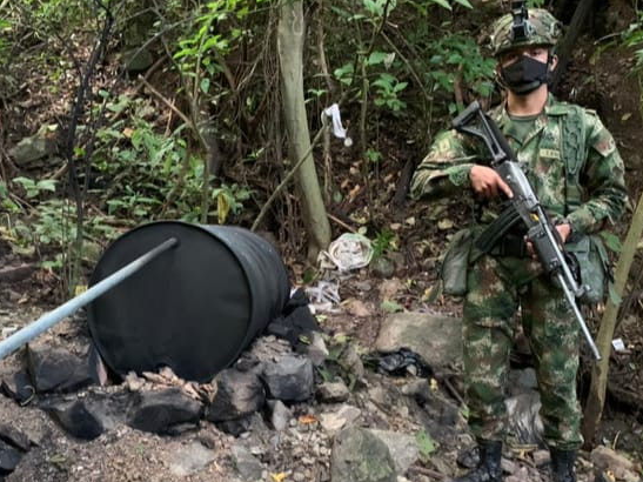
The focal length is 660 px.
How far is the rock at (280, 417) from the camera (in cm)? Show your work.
Edges: (280, 400), (280, 431)
True span ≈ 13.5 cm
Apparent span = 431 - 400 = 31 px
Distance from the camera = focal length × true span / apparent span = 660 × 13.5 / 31 = 287.4 cm
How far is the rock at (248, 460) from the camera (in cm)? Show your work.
Edges: (235, 445), (256, 479)
True span ≈ 15.6 cm
Apparent span = √((256 - 235)² + (479 - 445)²) = 40 px
Distance from the camera = focal length × true span / apparent span = 660 × 15.6 / 40 = 257.4 cm
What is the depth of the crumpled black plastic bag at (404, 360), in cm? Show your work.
Edges: (367, 363), (429, 364)
True span ≈ 35.0 cm
Apparent span = √((429 - 367)² + (364 - 363)²) = 62 px
Distance from the camera = focal length × true span / apparent span = 660 × 35.0 / 62 = 372.6 cm
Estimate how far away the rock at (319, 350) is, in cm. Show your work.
Edges: (312, 331), (321, 365)
True span ≈ 18.2 cm
Apparent span = √((321 - 312)² + (365 - 331)²) = 35 px
Distance from the camera = focal length × true span / apparent span = 660 × 18.2 / 35 = 343.2 cm
